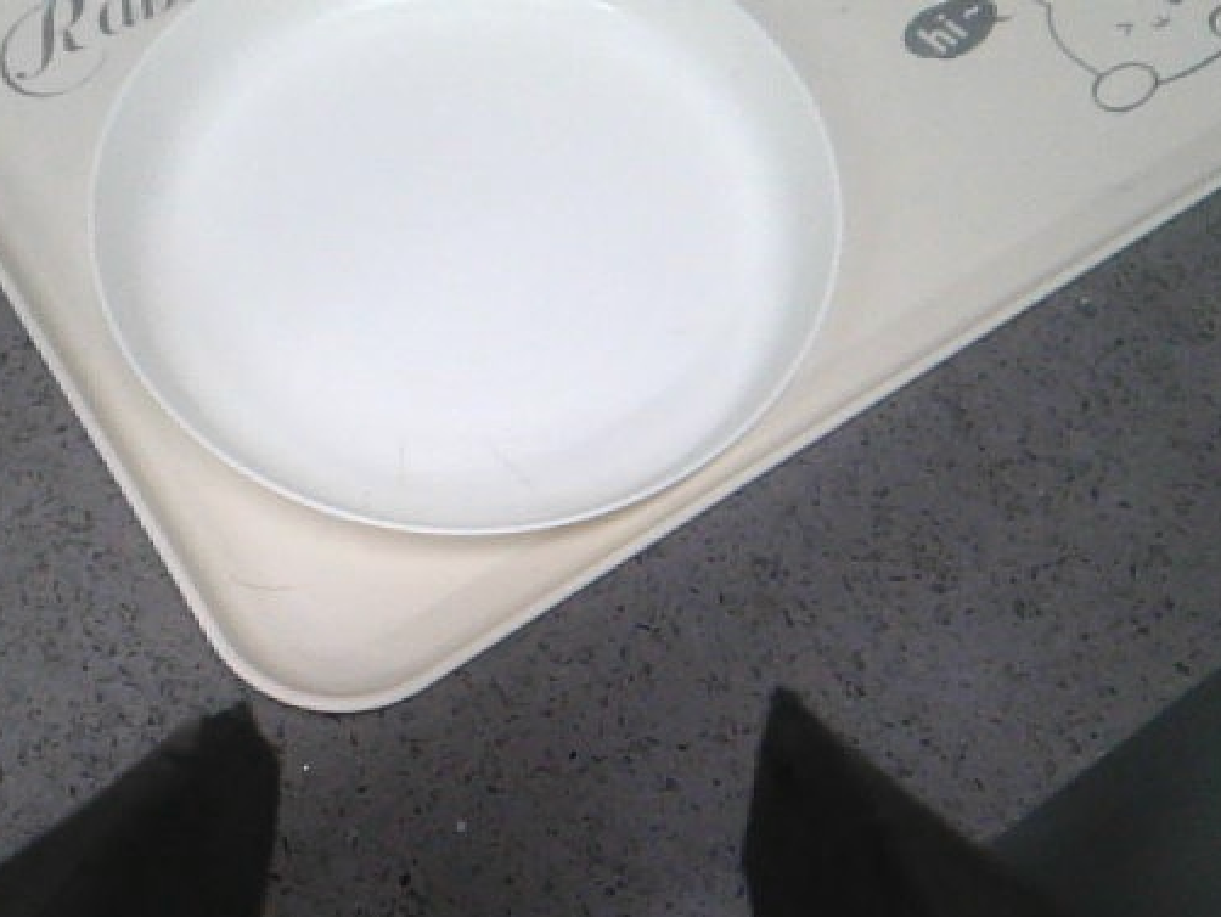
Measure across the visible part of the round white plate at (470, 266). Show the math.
Real size: about 18.1 cm
Edges: (96, 266), (833, 266)
Apparent size = 833 - 96 = 737 px
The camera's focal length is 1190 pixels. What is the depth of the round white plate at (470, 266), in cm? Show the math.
Distance = focal length * real size / apparent size = 1190 * 18.1 / 737 = 29.2 cm
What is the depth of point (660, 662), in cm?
27.3
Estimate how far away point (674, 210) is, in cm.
31.7
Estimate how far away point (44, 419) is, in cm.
29.4
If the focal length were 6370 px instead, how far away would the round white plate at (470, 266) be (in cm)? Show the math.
Distance = focal length * real size / apparent size = 6370 * 18.1 / 737 = 156.4 cm
